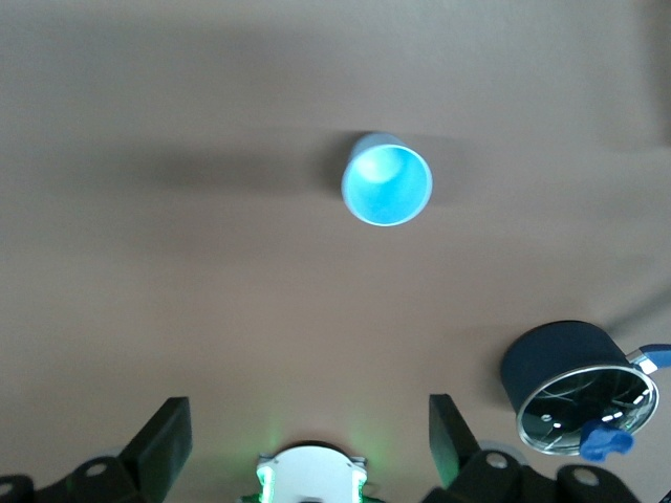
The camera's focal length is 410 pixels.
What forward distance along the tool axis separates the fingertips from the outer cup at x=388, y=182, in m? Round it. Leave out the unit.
0.27
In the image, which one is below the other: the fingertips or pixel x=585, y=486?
pixel x=585, y=486
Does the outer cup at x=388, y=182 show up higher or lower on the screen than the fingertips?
higher
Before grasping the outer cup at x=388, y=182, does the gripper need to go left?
no
